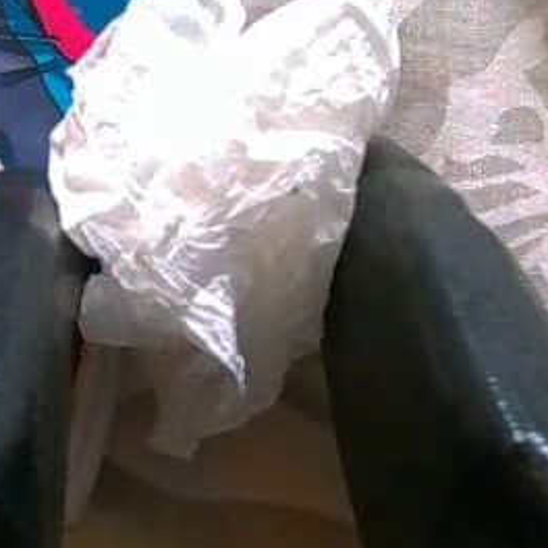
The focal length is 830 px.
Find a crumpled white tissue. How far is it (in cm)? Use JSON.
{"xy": [216, 165], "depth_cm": 7.7}
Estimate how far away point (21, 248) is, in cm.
6.9
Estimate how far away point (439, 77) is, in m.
0.096
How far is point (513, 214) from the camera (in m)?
0.090
